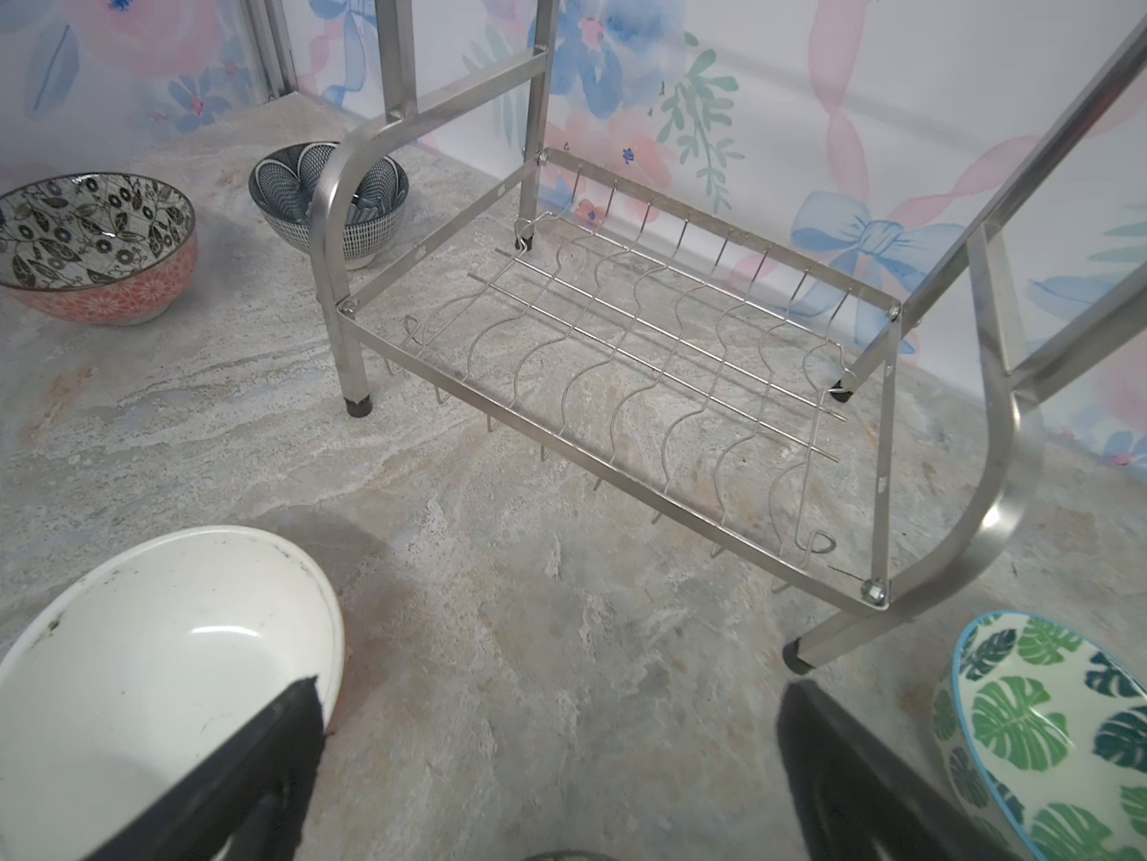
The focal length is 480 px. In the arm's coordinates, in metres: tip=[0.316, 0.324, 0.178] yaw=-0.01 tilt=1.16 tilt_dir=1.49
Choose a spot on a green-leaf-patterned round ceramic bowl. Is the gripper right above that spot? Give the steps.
Green-leaf-patterned round ceramic bowl: at (1074, 766)
Going straight down, the gripper lands at: (491, 788)
Error right in the image ~ 0.301 m
Error up in the image ~ 0.008 m
Image right, in the arm's axes = (cos(yaw), sin(yaw)) = (cos(-0.01), sin(-0.01)) = (1.000, -0.010)
Image up, in the arm's axes = (-sin(yaw), cos(yaw)) = (0.010, 1.000)
Move = error right * image right + error up * image up = 0.301 * (1.000, -0.010) + 0.008 * (0.010, 1.000) = (0.301, 0.005) m
Target = tip + move = (0.316, 0.324) + (0.301, 0.005) = (0.617, 0.329) m
Length of the move = sqrt(0.301**2 + 0.005**2) = 0.301 m
Lined up (within 0.02 m)? 0.301 >= 0.02, so no
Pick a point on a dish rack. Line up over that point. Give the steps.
Dish rack: at (654, 363)
Going straight down, the gripper lands at: (491, 788)
Error right in the image ~ 0.114 m
Error up in the image ~ 0.271 m
Image right, in the arm's axes = (cos(yaw), sin(yaw)) = (cos(-0.01), sin(-0.01)) = (1.000, -0.010)
Image up, in the arm's axes = (-sin(yaw), cos(yaw)) = (0.010, 1.000)
Move = error right * image right + error up * image up = 0.114 * (1.000, -0.010) + 0.271 * (0.010, 1.000) = (0.117, 0.270) m
Target = tip + move = (0.316, 0.324) + (0.117, 0.270) = (0.433, 0.594) m
Length of the move = sqrt(0.117**2 + 0.270**2) = 0.294 m
Lined up before moving (within 0.02 m)? 0.294 >= 0.02, so no
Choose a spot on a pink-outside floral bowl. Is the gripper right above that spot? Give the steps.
Pink-outside floral bowl: at (89, 252)
Going straight down, the gripper lands at: (491, 788)
Error right in the image ~ -0.309 m
Error up in the image ~ 0.293 m
Image right, in the arm's axes = (cos(yaw), sin(yaw)) = (cos(-0.01), sin(-0.01)) = (1.000, -0.010)
Image up, in the arm's axes = (-sin(yaw), cos(yaw)) = (0.010, 1.000)
Move = error right * image right + error up * image up = -0.309 * (1.000, -0.010) + 0.293 * (0.010, 1.000) = (-0.306, 0.296) m
Target = tip + move = (0.316, 0.324) + (-0.306, 0.296) = (0.010, 0.620) m
Length of the move = sqrt((-0.306)**2 + 0.296**2) = 0.426 m
Lined up (within 0.02 m)? 0.426 >= 0.02, so no
